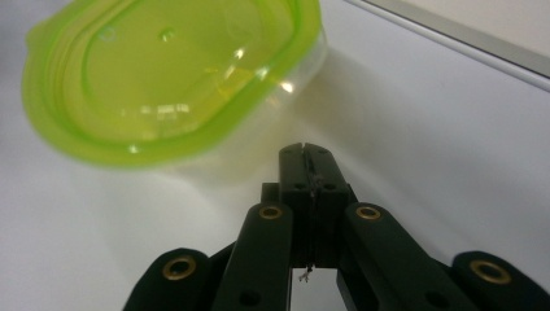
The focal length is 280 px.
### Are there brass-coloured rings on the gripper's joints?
Yes, there are.

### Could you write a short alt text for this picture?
A black robotic gripper reaches toward a clear plastic tub with a green lid on a white surface.

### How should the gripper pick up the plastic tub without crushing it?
Grip it gently by its sides, since thin plastic can bend if squeezed too hard.

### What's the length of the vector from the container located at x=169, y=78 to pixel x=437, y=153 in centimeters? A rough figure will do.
Roughly 15 centimeters

